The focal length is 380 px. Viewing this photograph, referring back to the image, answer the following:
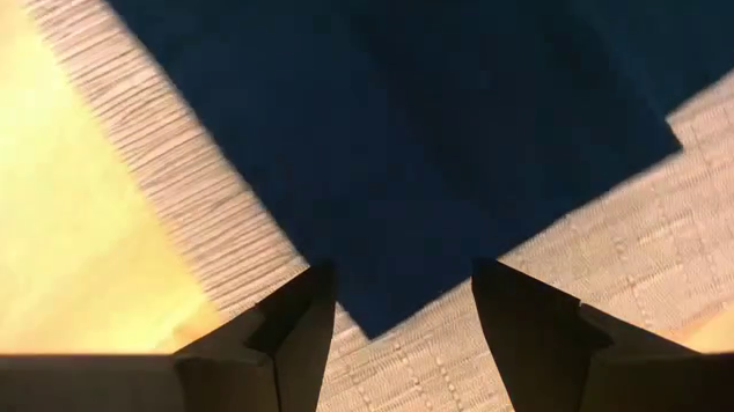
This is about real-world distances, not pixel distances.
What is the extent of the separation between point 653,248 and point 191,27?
184 millimetres

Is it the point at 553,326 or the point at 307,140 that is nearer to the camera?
the point at 553,326

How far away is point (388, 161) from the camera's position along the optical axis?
0.132 meters

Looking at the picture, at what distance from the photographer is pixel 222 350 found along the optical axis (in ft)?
0.184

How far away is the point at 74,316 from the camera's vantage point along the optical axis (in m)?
0.133

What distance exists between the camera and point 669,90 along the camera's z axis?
13.3cm

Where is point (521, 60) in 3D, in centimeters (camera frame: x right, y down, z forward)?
(5.4, -5.0, 12.9)

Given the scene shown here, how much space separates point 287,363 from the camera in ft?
0.203

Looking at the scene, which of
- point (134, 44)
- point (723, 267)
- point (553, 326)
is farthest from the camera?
point (723, 267)

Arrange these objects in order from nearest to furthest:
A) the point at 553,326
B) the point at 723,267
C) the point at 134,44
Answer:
the point at 553,326 → the point at 134,44 → the point at 723,267

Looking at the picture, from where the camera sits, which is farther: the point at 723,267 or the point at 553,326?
the point at 723,267

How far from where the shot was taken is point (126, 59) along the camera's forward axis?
4.82 inches

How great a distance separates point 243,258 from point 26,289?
0.252 ft

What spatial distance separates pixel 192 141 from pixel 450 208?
93 mm

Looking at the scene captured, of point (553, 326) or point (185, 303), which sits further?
point (185, 303)

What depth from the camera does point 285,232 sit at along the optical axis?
0.133 metres

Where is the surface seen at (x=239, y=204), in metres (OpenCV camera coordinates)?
(-0.044, -0.001, 0.131)

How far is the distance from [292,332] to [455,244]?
0.284 feet

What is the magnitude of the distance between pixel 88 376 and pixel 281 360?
2.9 centimetres

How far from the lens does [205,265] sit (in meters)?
0.133

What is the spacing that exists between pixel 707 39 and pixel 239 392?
181mm

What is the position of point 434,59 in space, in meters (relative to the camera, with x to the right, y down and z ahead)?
(0.023, -0.050, 0.127)

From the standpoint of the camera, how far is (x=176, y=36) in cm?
12.2
